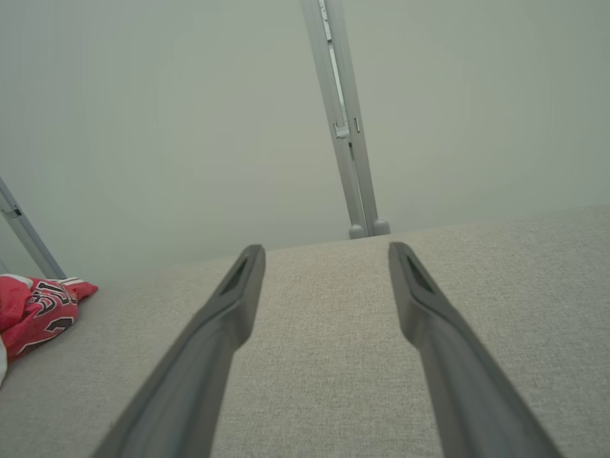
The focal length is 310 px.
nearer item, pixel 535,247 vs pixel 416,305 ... pixel 416,305
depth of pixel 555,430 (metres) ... 0.17
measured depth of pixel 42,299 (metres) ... 0.40
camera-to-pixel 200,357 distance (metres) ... 0.07
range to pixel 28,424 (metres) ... 0.29
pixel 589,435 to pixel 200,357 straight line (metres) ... 0.23
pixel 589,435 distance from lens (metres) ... 0.17
